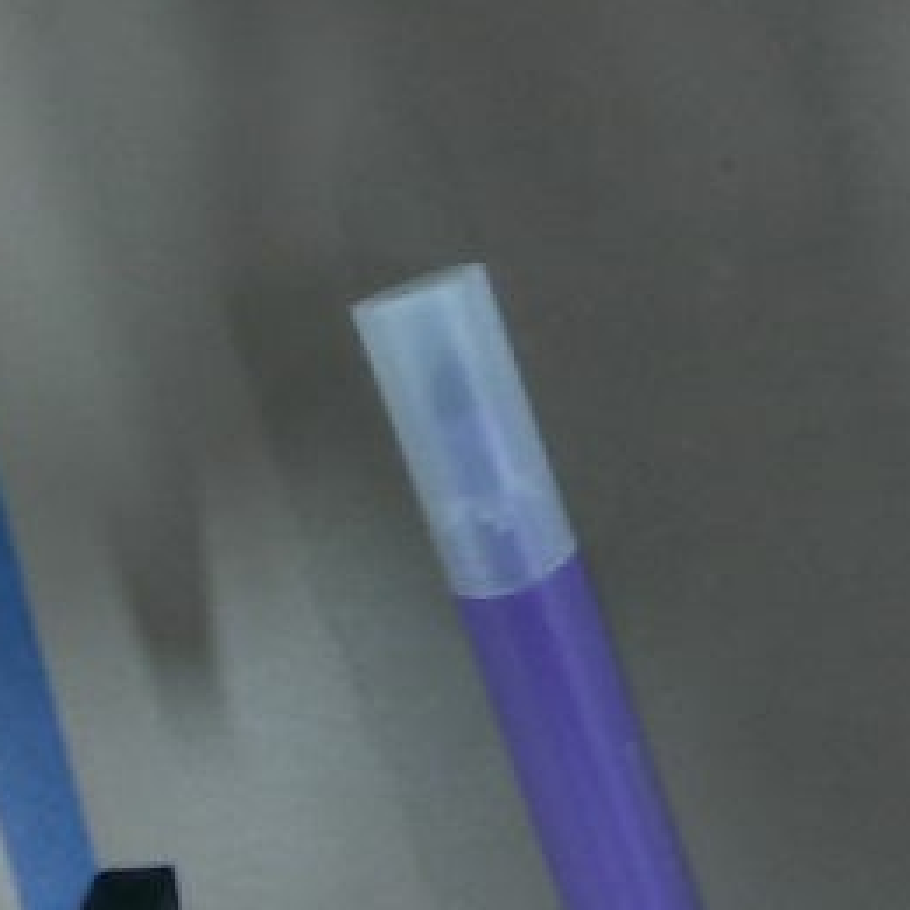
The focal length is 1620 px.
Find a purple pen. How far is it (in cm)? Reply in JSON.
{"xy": [435, 341], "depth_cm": 18.7}
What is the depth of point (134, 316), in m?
0.185
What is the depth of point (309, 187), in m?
0.184
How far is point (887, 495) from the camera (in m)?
0.194
